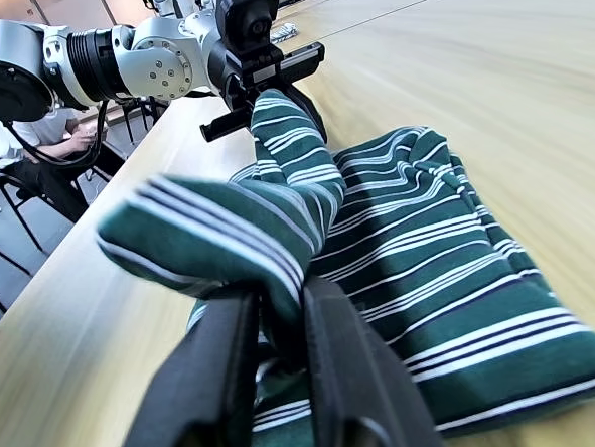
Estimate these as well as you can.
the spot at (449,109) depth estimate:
0.27 m
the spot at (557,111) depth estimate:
0.22 m
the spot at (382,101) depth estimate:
0.33 m
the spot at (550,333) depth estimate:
0.11 m
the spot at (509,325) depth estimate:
0.12 m
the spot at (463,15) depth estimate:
0.47 m
